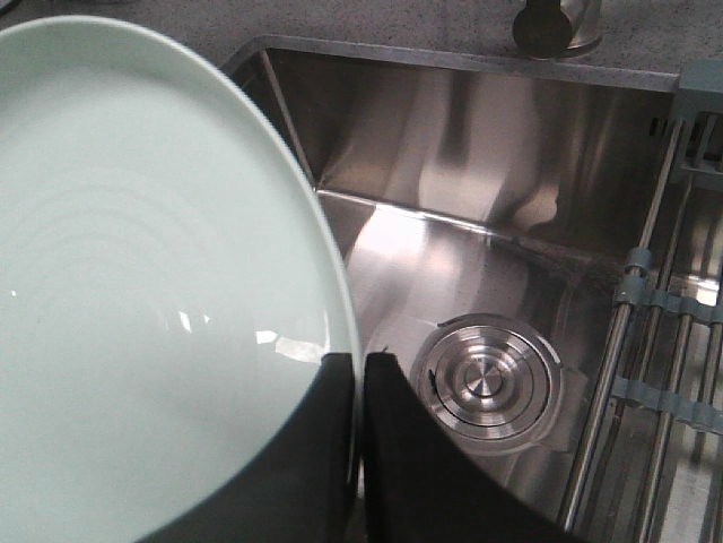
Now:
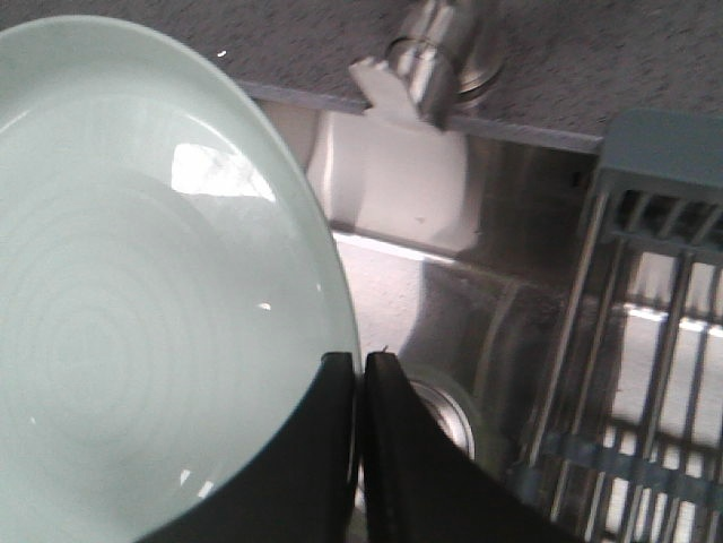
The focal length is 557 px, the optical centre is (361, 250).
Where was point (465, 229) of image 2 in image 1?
[550, 199]
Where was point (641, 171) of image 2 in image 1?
[708, 89]
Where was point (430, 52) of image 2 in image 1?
out of view
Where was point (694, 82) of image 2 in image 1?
out of view
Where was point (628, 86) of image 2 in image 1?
[694, 49]
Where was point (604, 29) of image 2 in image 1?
[674, 22]
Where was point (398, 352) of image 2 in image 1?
[481, 309]
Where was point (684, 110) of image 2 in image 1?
out of view
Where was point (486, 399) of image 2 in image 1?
[562, 345]
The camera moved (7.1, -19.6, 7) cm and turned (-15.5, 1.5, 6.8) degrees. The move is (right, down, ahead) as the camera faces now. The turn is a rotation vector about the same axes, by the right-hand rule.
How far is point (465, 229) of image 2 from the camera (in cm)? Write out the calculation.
Match in image 1: (550, 199)
Lens distortion: small
Without the rotation = (550, 199) rotated by (15.5, -1.5, -6.8) degrees = (529, 17)
Parallax in y = 17 - 229 = -212 px
Pixels from centre = 17 - 250 = -233 px
Depth = (focal length * move down - pixels from centre * move ahead) / parallax = (557 * (-19.6) - (-233) * 7) / (-212) = (-10917.2 - (-1631)) / (-212) = -9286.2 / (-212) = 43.8 cm
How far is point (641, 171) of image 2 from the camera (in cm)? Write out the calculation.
Match in image 1: (708, 89)
Lens distortion: small
Without the rotation = (708, 89) rotated by (15.5, -1.5, -6.8) degrees = (701, -135)
Parallax in y = -135 - 171 = -306 px
Pixels from centre = -135 - 250 = -385 px
Depth = (focal length * move down - pixels from centre * move ahead) / parallax = (557 * (-19.6) - (-385) * 7) / (-306) = (-10917.2 - (-2695)) / (-306) = -8222.2 / (-306) = 26.9 cm
